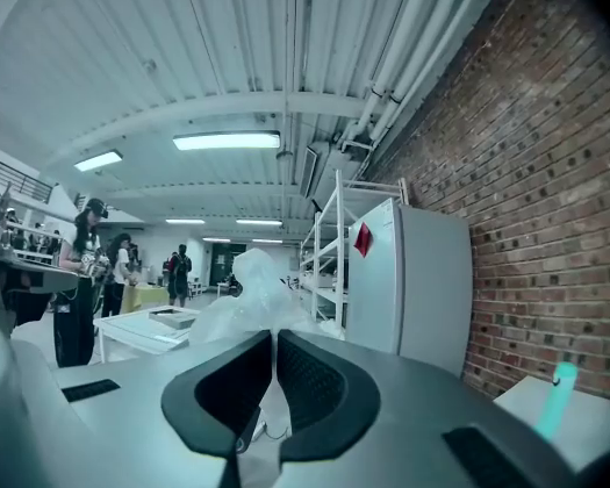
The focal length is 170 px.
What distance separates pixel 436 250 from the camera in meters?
0.743

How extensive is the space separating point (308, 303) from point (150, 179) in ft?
12.309

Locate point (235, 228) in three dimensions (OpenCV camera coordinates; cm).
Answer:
(-166.4, -38.1, 399.2)

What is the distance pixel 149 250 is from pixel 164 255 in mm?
489

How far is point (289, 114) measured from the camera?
1683mm

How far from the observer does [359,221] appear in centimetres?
102.8

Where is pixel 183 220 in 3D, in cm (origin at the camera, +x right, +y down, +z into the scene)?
(-285.6, -57.7, 353.6)

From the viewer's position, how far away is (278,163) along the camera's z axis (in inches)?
101.67

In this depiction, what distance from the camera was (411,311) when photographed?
67.6cm

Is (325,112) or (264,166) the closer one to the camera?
(325,112)

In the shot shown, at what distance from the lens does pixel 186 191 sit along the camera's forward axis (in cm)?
300.2

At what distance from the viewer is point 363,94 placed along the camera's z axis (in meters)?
1.432

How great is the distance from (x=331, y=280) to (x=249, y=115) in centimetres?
212.8

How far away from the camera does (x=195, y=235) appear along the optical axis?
3.745 meters

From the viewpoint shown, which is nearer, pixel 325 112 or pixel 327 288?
pixel 325 112

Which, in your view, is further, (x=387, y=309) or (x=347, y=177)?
(x=347, y=177)

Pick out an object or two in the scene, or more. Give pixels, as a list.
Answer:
- wad (246, 287)

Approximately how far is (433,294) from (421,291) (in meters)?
0.081
